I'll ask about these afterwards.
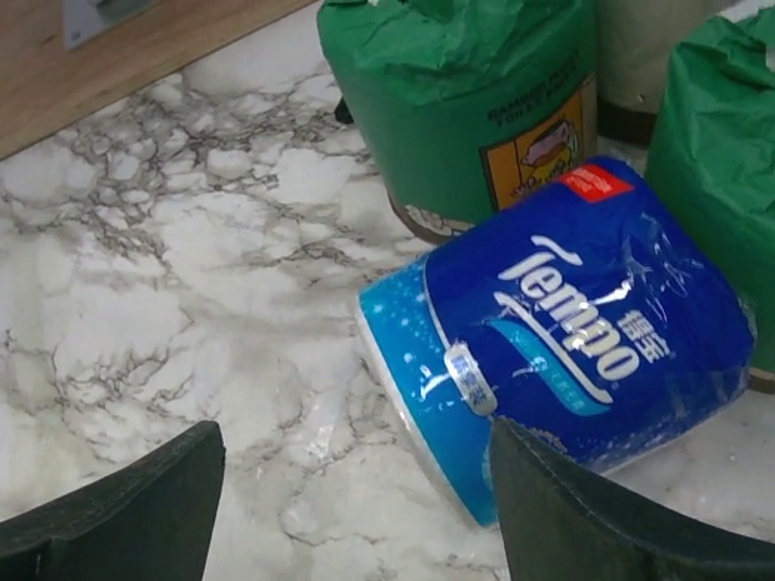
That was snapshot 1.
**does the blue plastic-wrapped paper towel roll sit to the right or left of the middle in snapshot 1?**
right

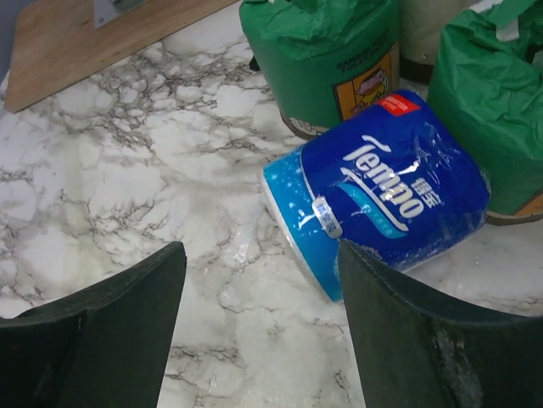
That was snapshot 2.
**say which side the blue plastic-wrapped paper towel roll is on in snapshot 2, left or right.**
right

